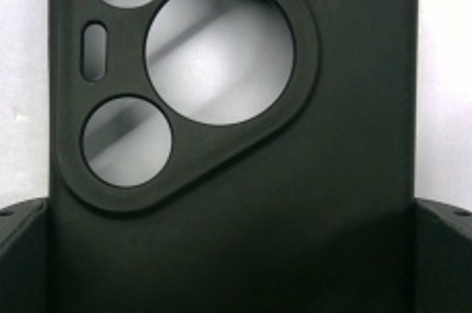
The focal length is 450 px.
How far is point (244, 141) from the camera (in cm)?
8.5
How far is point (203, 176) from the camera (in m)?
0.085
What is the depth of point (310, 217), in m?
0.085
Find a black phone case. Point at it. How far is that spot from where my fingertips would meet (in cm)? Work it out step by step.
Where the fingertips would meet: at (230, 217), depth ≈ 11.2 cm
Black phone case: at (229, 268), depth ≈ 8.6 cm
Ahead = object depth - fingertip depth = 8.6 - 11.2 = -2.6 cm
Right of the fingertips ≈ -0.3 cm
Down from the fingertips ≈ 0.8 cm
Total distance = sqrt(ahead^2 + right^2 + down^2) = sqrt((-2.6)^2 + (-0.3)^2 + 0.8^2) = 2.7 cm
